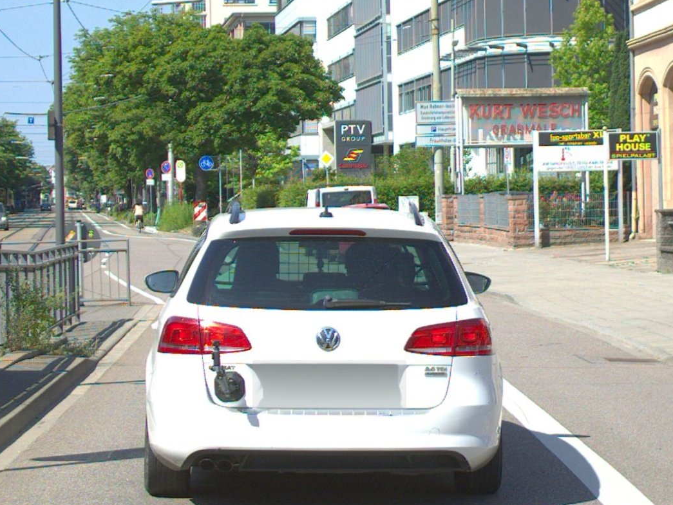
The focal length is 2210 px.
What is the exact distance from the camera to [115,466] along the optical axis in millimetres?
12058

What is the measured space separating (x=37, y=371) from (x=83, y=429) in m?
2.95

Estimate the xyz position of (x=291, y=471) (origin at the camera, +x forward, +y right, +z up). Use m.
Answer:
(9.62, -0.20, -0.95)

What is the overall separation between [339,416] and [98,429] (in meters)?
4.64

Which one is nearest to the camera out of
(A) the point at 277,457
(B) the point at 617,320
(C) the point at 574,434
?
(A) the point at 277,457

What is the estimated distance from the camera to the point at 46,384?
15.7m

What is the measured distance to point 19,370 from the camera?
16.5 meters

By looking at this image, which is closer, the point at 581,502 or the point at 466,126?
the point at 581,502

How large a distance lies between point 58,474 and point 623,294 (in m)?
20.0

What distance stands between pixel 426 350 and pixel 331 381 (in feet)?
1.45

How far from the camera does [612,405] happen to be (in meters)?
15.5

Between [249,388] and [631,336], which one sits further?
[631,336]

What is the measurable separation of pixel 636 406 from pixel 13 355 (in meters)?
5.15

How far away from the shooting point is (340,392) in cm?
958

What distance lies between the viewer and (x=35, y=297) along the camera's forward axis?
20.0m

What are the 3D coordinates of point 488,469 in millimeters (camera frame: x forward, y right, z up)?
(9690, 668, -949)

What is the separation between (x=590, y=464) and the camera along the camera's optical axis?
1222 centimetres

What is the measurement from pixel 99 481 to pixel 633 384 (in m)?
6.82

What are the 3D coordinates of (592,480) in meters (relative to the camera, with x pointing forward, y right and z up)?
(11.61, 1.35, -1.19)

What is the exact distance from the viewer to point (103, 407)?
1523 centimetres

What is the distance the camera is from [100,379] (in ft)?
57.5

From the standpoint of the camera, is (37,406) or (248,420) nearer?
(248,420)

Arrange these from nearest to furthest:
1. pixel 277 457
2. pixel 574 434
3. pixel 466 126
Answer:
pixel 277 457, pixel 574 434, pixel 466 126
